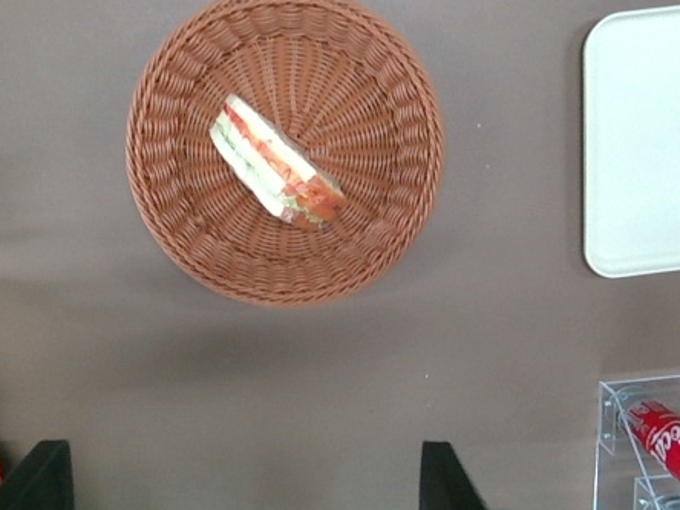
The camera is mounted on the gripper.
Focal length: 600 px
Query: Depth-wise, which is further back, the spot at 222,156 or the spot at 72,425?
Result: the spot at 72,425
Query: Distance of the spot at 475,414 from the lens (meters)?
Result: 0.688 m
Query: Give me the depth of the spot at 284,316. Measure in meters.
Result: 0.643 m
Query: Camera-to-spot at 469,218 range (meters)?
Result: 0.635 m
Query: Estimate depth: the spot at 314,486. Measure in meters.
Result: 0.693 m
